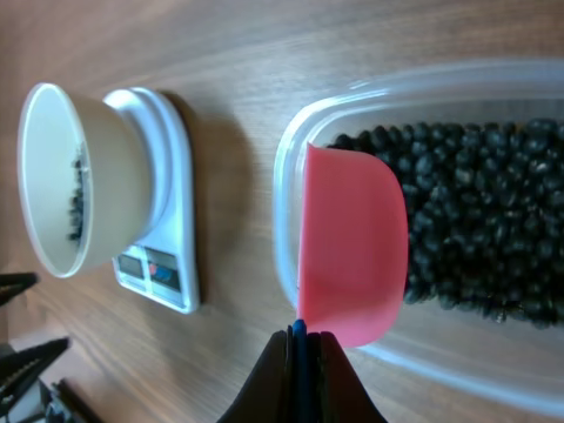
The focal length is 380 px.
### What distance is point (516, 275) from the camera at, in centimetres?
Around 16.2 centimetres.

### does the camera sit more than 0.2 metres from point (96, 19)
Yes

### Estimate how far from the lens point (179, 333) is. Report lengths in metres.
I'd say 0.422 metres.

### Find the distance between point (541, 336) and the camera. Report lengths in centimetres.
Close to 18.4 centimetres.

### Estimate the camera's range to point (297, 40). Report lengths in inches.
I'd estimate 10.6 inches.

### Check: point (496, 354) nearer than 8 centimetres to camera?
No

